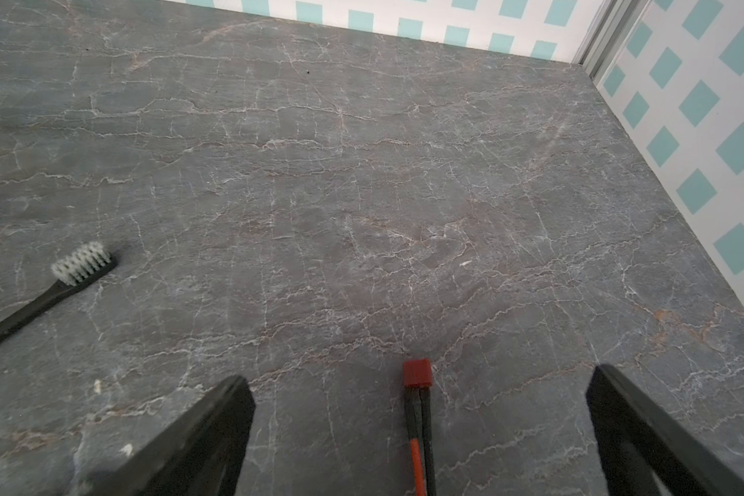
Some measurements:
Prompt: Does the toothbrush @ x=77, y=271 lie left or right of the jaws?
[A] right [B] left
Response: [B]

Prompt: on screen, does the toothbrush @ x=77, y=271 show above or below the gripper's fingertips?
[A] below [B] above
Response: [B]

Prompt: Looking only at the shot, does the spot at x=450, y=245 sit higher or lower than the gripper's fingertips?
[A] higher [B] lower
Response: [A]

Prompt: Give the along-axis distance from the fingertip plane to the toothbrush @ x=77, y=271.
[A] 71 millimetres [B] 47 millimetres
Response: [A]

